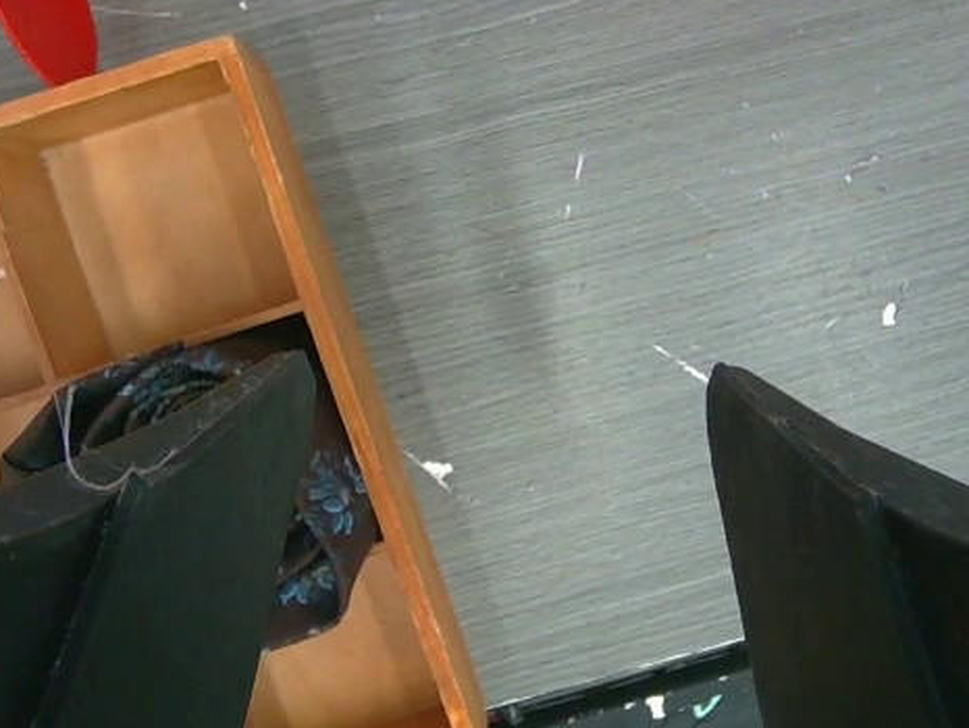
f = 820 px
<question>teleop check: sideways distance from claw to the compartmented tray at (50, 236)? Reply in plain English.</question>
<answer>The side-to-side move that centers the gripper on the compartmented tray is 6.3 inches to the left.</answer>
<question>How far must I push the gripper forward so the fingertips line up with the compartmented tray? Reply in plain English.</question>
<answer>The approach depth from the fingertips to the compartmented tray is about 4.2 inches.</answer>
